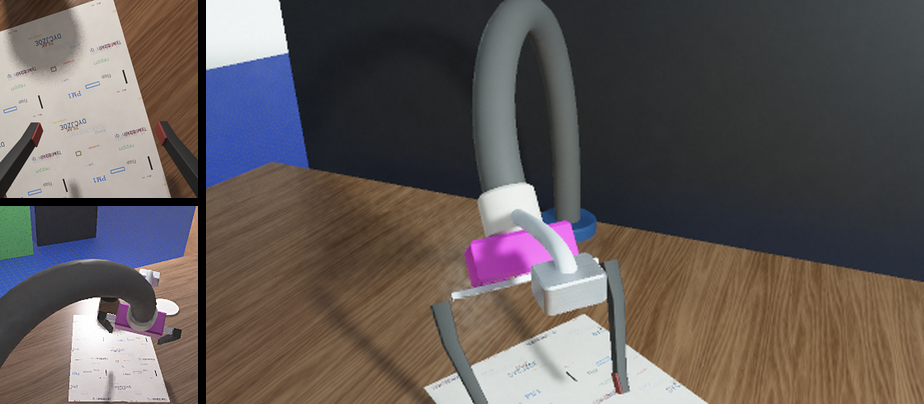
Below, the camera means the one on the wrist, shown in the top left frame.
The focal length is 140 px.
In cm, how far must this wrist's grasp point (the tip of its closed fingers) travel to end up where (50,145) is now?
9.0

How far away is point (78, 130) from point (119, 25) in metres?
0.14

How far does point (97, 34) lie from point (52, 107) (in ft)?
0.36

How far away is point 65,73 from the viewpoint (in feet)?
0.60

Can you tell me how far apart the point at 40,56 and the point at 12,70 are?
4.3 cm

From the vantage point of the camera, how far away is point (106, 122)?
0.18 m

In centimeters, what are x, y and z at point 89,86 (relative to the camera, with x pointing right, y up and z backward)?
(-1.3, 1.6, -18.0)

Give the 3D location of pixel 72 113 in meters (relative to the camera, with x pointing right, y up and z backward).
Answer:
(-0.034, -0.020, -0.182)

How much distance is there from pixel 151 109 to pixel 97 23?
0.13 m

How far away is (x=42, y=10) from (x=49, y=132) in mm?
160

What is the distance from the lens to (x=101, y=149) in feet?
0.59

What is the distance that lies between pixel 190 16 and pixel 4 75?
25.0 centimetres

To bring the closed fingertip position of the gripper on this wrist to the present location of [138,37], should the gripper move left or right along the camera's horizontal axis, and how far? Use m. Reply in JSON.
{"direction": "right", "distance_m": 0.050}

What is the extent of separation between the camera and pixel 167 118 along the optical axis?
0.18 metres

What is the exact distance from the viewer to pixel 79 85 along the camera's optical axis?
18.1 centimetres

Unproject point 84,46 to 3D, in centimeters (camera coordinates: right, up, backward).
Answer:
(-1.8, 6.8, -18.0)

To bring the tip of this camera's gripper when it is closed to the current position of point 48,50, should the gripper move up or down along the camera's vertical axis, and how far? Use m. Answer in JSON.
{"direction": "up", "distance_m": 0.089}

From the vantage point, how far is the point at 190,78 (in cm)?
17.4

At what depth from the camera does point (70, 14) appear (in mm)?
180

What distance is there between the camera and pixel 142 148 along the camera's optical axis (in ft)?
0.59

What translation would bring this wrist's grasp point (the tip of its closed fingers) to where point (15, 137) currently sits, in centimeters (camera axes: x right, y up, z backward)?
(-11.1, -2.6, -5.3)

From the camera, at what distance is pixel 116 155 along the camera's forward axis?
0.18 meters
